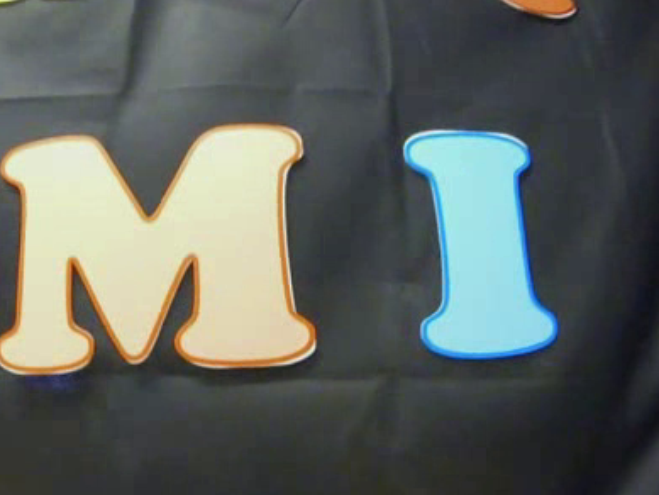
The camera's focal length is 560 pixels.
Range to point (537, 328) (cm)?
Its depth is about 58.7 centimetres.

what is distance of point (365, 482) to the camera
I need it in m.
I'd estimate 0.529 metres.

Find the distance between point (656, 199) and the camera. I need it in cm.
I'd say 66.7 centimetres.

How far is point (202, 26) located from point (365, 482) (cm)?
Approximately 66.3 centimetres.

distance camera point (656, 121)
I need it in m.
I'd estimate 0.708 metres.

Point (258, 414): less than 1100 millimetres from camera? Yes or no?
Yes

